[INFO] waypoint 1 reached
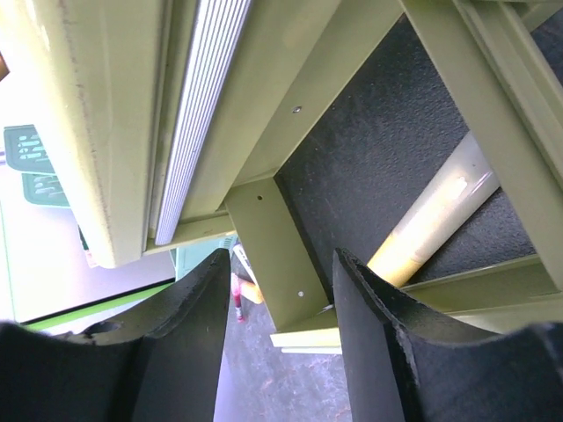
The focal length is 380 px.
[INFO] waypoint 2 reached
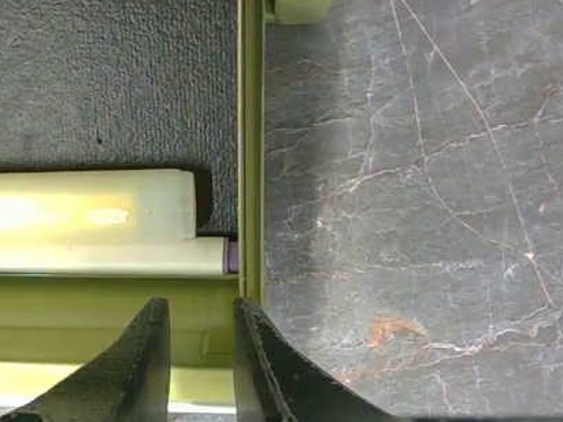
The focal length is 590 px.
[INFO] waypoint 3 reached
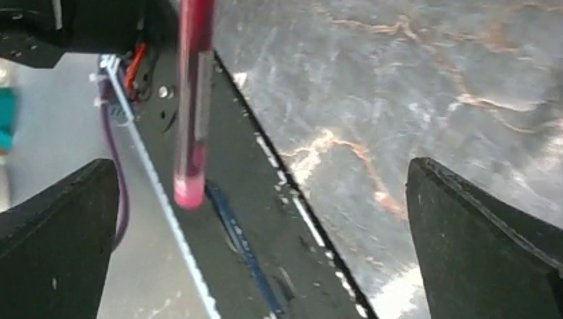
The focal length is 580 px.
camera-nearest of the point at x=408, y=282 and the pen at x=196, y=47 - The pen at x=196, y=47.
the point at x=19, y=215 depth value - 101 mm.
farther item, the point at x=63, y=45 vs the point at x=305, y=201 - The point at x=63, y=45.
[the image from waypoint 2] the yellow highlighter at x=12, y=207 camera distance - 178 mm.
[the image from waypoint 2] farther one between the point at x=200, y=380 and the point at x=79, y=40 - The point at x=79, y=40.
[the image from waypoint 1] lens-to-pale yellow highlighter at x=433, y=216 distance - 178 mm.
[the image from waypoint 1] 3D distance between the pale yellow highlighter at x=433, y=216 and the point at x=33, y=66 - 161 mm.
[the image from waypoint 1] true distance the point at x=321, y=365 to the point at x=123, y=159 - 326 mm.
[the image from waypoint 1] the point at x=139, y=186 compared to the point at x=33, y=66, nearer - The point at x=33, y=66.
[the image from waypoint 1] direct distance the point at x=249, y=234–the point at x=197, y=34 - 234 mm.
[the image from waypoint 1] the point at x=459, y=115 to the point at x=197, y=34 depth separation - 74 mm.
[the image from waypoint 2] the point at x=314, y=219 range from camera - 212 mm.
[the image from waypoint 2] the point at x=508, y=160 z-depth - 211 mm.
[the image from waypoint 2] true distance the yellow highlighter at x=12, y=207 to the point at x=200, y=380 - 83 mm.
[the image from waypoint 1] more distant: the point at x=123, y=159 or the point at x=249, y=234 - The point at x=249, y=234.
